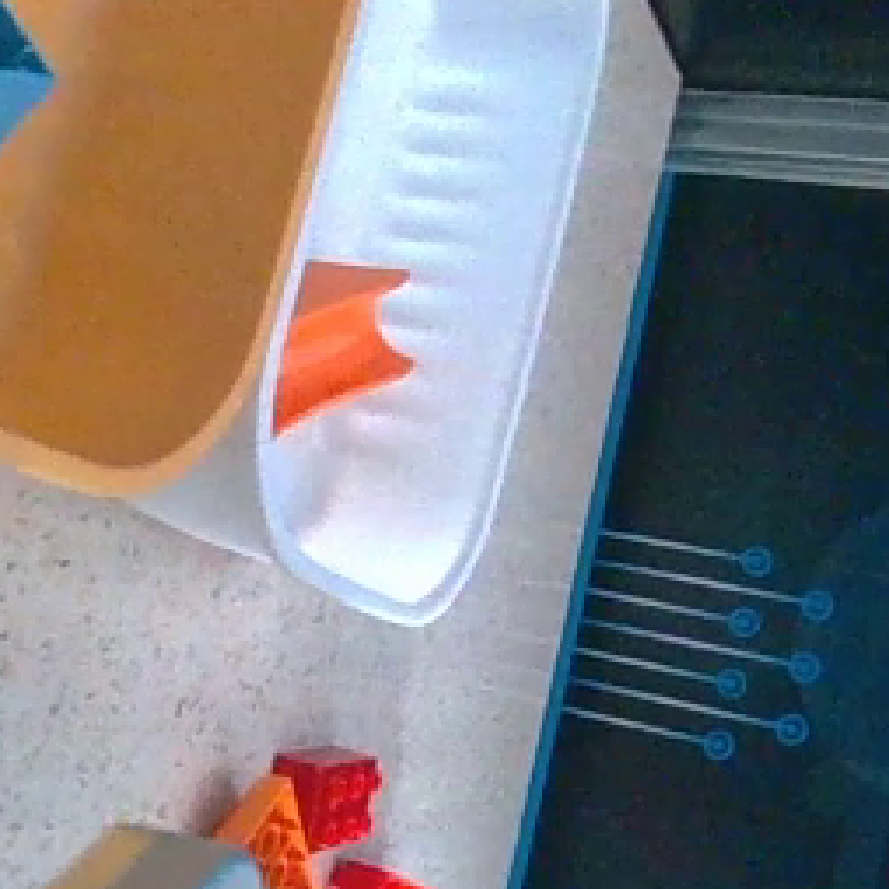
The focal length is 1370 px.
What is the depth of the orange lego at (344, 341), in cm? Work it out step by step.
Real size ≈ 4.2 cm
Endpoints: (344, 264), (344, 404)
Apparent size = 404 − 264 = 140 px
Depth = focal length × real size ÷ apparent size = 1370 × 4.2 ÷ 140 = 41.1 cm
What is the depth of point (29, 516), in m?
0.335
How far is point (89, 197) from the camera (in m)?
0.306
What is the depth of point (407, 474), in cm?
44.7
